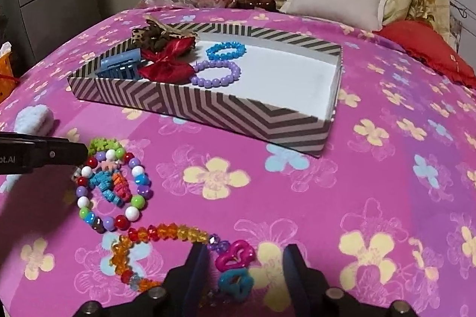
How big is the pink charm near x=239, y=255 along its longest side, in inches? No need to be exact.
1 in

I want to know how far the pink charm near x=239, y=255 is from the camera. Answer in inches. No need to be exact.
5 in

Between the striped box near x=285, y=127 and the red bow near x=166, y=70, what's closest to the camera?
The striped box

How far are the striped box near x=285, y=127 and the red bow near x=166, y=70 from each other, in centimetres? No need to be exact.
18 cm

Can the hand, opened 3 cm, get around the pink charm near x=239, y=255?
Yes

